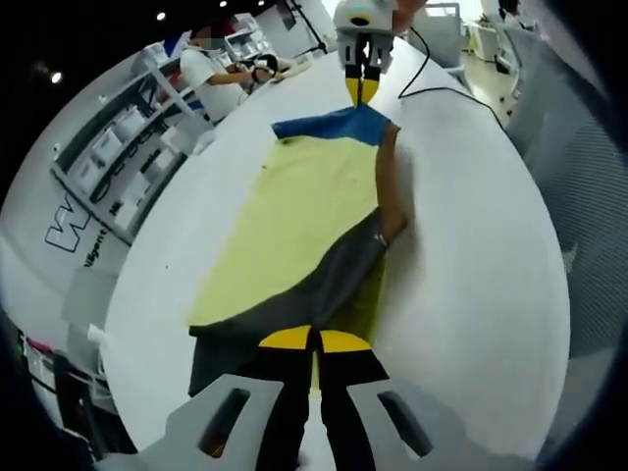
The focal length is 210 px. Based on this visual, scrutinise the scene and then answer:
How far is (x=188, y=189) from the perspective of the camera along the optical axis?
536 millimetres

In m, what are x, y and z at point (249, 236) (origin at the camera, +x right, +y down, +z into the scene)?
(-0.087, 0.002, 0.255)

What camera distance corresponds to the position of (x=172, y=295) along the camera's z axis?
0.924ft

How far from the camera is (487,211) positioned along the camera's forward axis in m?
0.146

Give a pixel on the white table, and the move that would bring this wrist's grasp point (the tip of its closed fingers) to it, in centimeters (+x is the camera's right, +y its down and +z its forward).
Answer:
(471, 265), offset (12.5, -2.6, 0.8)

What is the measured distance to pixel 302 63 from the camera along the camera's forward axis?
1340mm

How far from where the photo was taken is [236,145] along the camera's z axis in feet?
1.766

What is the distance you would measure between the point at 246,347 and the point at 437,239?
7.43 inches

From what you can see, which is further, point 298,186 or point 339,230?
point 298,186

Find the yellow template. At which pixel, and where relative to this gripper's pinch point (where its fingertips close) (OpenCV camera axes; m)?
(294, 221), offset (-0.023, -0.066, 0.106)

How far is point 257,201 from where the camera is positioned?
29.3 centimetres

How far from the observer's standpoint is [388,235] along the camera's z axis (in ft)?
0.482

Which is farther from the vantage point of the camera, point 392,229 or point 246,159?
point 246,159

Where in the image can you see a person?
[211,69]

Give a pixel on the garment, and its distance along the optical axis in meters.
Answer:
[343, 285], 0.141 meters

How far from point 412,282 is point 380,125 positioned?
7.43 inches

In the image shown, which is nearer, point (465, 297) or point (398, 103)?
point (465, 297)

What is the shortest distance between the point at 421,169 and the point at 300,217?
147 millimetres

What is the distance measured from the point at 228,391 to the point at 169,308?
32.0 centimetres

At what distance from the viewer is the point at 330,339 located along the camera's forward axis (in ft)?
0.303

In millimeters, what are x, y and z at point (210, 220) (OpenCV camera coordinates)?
(-197, -28, 346)
